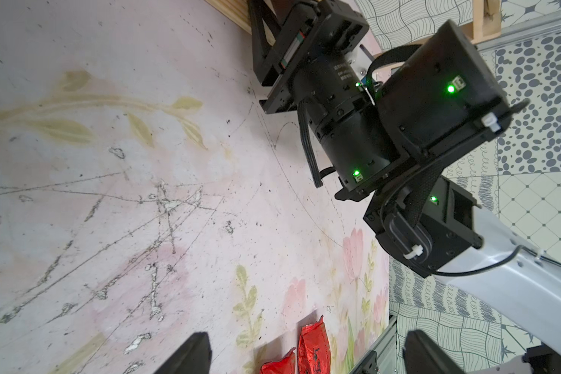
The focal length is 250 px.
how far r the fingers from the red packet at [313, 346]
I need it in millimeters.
286
